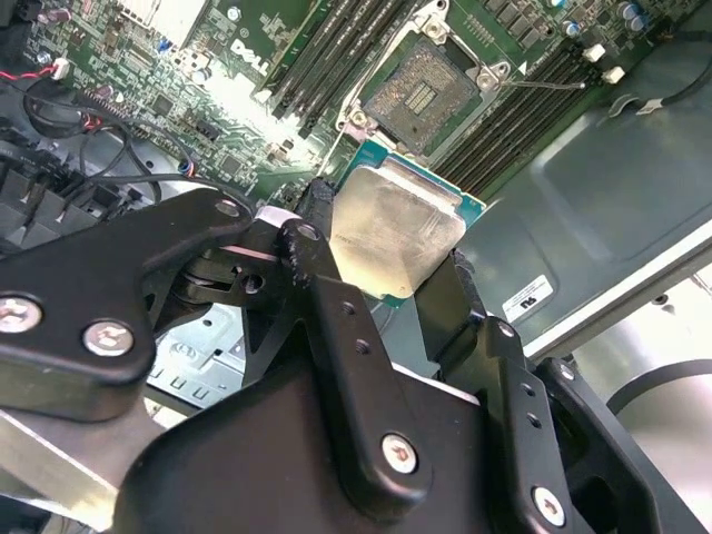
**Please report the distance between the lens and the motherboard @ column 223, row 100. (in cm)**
~29.4 cm

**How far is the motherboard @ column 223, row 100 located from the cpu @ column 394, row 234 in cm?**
~20.7 cm

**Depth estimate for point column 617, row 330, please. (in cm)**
~36.4 cm

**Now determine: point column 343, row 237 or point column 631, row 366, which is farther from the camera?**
Point column 631, row 366

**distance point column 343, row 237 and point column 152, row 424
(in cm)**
~9.1 cm

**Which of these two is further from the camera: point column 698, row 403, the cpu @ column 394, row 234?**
Point column 698, row 403

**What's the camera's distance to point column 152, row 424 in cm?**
~6.2 cm

